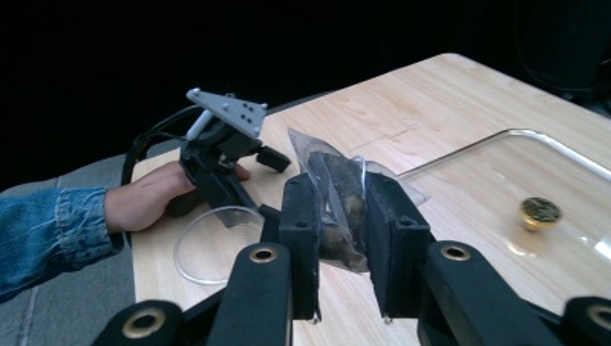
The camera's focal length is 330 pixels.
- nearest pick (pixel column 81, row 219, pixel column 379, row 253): pixel column 379, row 253
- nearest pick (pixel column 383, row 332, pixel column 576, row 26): pixel column 383, row 332
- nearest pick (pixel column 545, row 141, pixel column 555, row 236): pixel column 555, row 236
